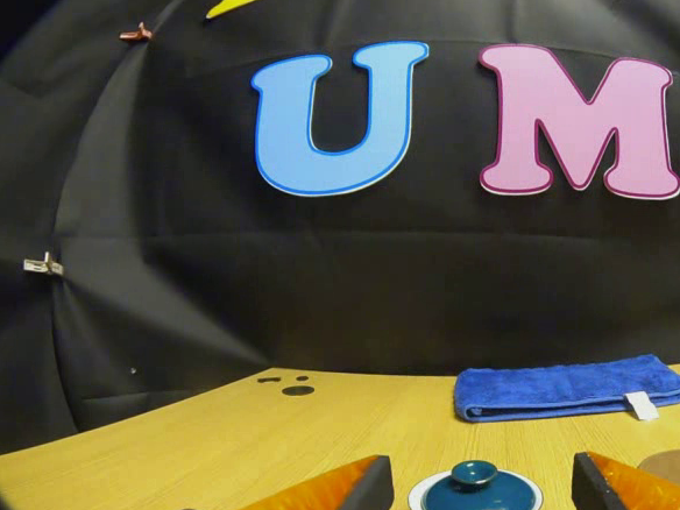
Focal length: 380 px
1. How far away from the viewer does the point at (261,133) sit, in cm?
Its depth is about 65.6 cm.
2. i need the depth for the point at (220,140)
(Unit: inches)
It's roughly 27.2 in from the lens.
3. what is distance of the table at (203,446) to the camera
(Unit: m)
Approximately 0.361 m.
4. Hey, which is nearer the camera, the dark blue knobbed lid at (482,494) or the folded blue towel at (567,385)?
The dark blue knobbed lid is nearer.
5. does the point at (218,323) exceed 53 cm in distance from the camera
Yep
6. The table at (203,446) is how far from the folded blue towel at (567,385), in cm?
About 48.5 cm apart.
